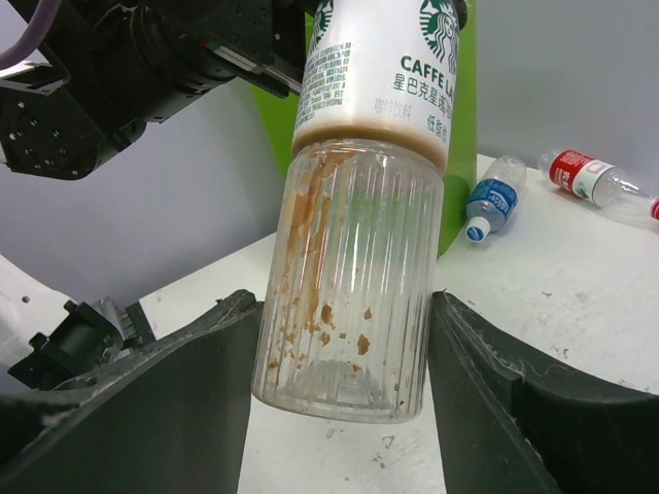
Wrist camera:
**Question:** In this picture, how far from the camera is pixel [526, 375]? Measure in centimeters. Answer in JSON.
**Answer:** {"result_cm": 7.7}

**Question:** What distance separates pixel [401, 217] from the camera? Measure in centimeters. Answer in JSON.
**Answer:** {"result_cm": 12.1}

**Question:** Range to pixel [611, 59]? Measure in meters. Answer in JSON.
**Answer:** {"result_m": 0.624}

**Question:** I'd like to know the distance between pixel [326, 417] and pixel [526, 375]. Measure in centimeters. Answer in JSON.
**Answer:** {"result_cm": 5.2}

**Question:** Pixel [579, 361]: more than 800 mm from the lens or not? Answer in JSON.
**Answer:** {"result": false}

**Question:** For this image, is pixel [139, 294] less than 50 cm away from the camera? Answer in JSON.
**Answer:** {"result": false}

